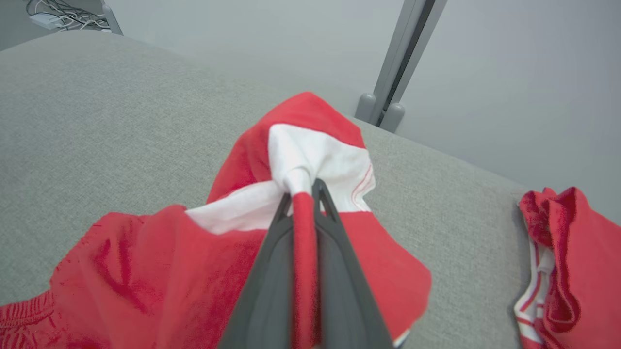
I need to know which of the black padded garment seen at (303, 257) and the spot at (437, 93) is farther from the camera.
I can't see the black padded garment here.
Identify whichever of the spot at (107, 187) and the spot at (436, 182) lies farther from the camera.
The spot at (436, 182) sits farther back.
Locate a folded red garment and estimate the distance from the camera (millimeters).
(568, 261), 168 mm
